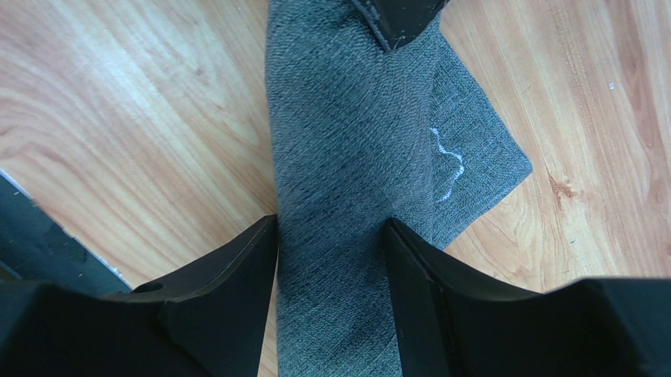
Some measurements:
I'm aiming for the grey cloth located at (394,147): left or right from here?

Right

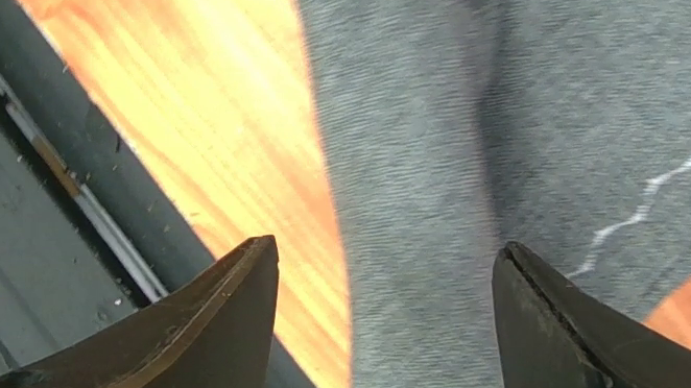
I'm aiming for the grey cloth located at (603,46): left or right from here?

Right

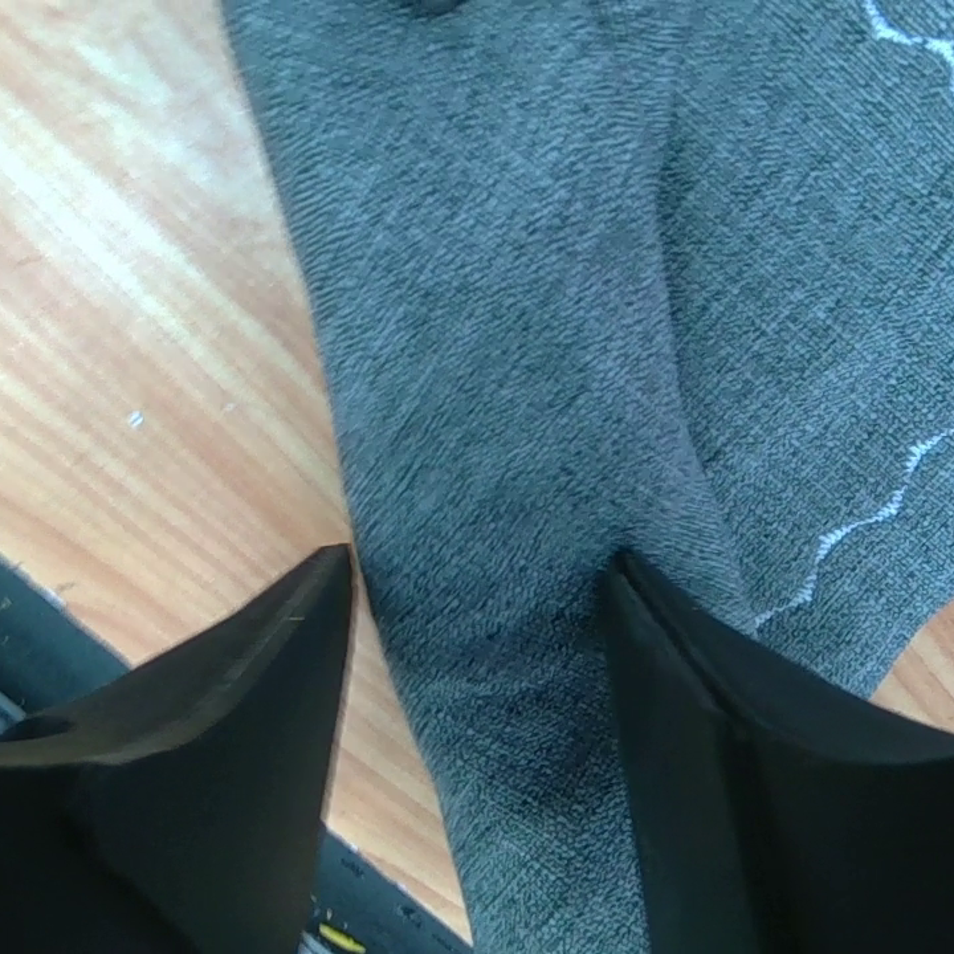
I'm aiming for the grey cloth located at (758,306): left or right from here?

Right

